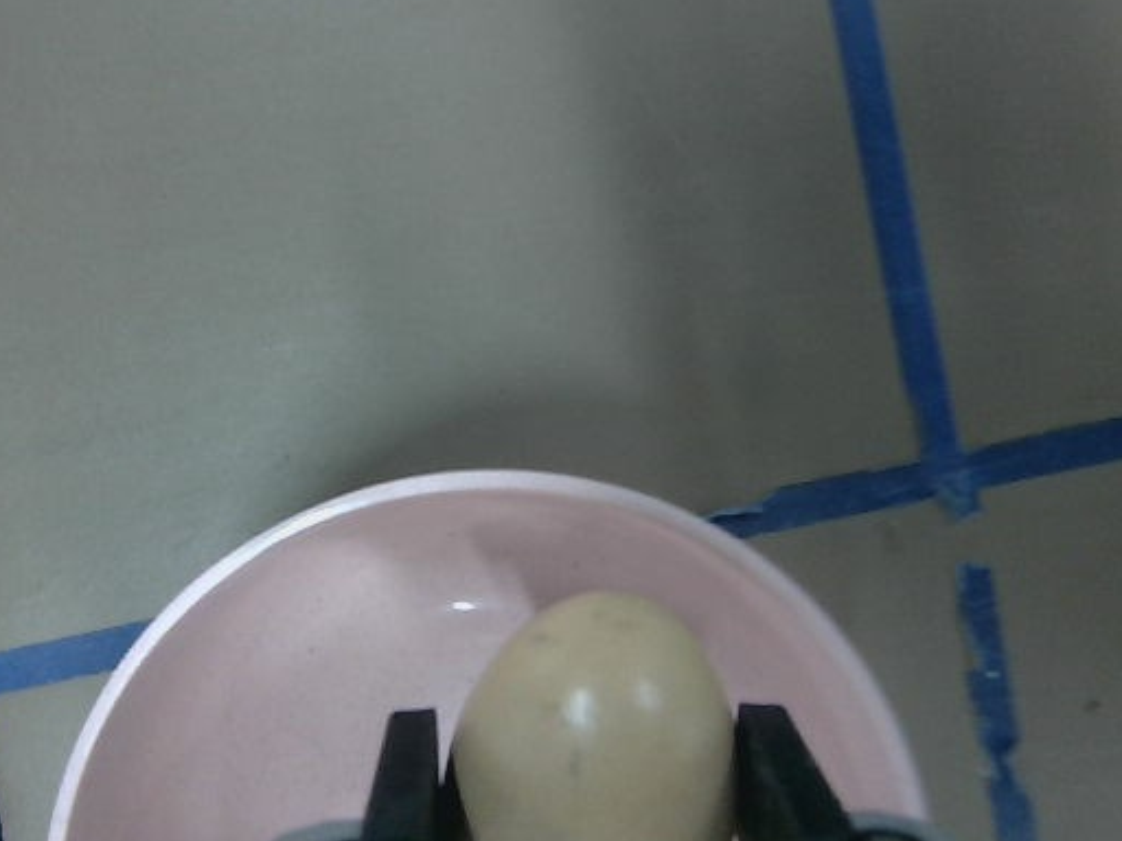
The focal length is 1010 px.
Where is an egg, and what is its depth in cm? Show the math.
Position in the image: (594, 730)
Endpoints: (452, 759), (730, 759)
Apparent size = 730 - 452 = 278 px
Physical size ~ 4.1 cm
Distance from the camera = focal length * physical size / apparent size = 1010 * 4.1 / 278 = 14.9 cm
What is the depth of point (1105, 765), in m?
0.237
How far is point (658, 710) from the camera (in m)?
0.146
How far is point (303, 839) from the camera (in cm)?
11.7
